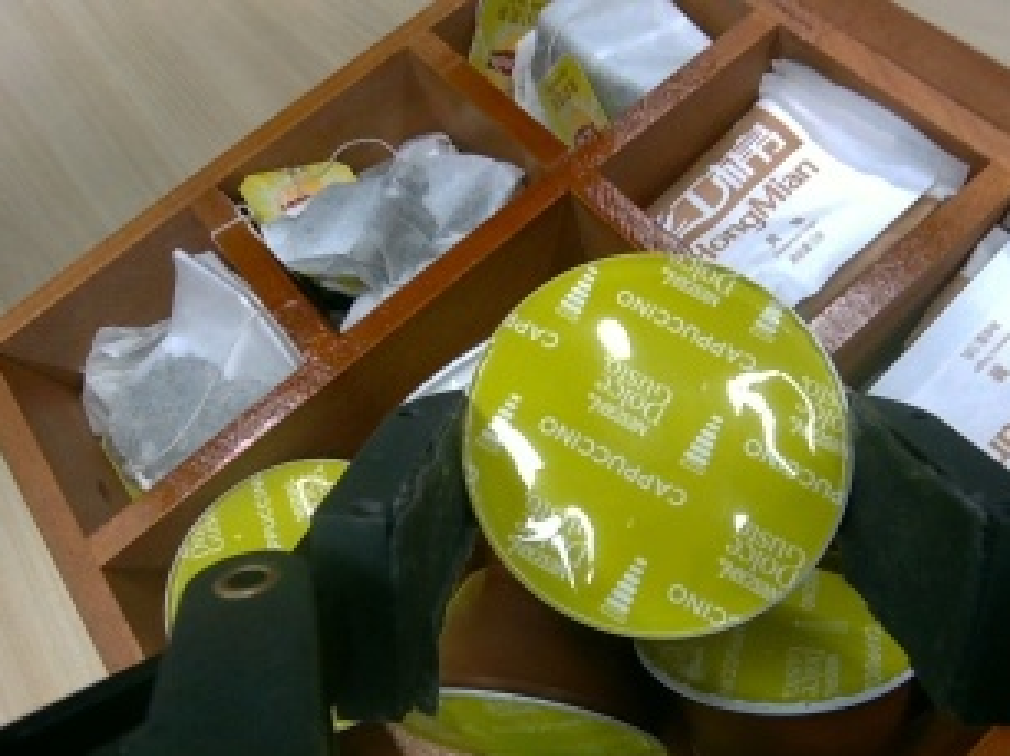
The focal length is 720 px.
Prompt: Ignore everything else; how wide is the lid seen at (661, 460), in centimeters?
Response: About 4.4 cm.

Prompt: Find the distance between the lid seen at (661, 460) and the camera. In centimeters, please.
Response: About 8.2 cm.

